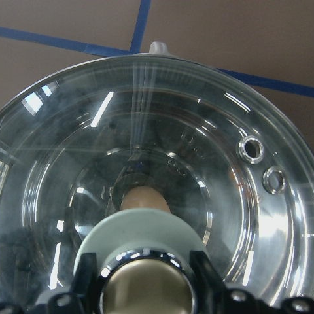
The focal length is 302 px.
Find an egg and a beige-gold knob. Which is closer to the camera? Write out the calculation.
Egg: pixel (144, 198), depth ≈ 26.0 cm
Beige-gold knob: pixel (147, 291), depth ≈ 12.8 cm
Compare the depths: 12.8 < 26.0
Answer: beige-gold knob
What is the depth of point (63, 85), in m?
0.191
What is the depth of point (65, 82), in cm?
19.1
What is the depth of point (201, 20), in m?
0.309
